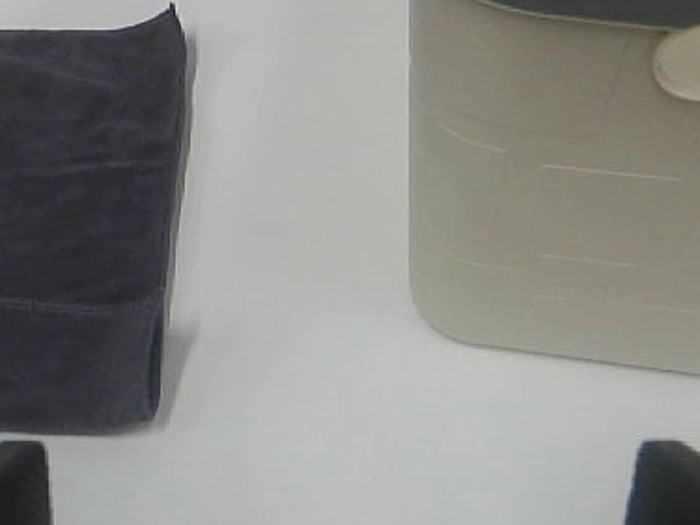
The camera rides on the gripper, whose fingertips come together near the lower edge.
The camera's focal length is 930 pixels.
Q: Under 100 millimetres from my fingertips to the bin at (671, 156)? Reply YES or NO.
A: NO
